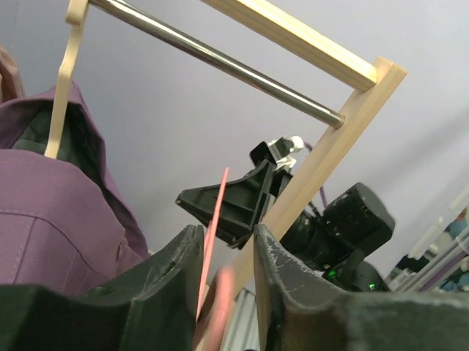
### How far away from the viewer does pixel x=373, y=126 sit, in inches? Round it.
Relative to the camera, pixel x=373, y=126 sits at a depth of 26 in.

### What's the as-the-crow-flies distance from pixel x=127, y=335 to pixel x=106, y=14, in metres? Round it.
The vector from pixel x=127, y=335 to pixel x=106, y=14 has a length of 0.75 m.

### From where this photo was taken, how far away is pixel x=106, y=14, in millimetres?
Pixel x=106, y=14 has a depth from the camera of 664 mm.

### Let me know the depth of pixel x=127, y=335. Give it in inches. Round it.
In this image, the depth of pixel x=127, y=335 is roughly 2 in.

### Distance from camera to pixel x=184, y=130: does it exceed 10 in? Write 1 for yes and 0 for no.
1

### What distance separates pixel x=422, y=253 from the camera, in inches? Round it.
The distance from the camera to pixel x=422, y=253 is 28 in.

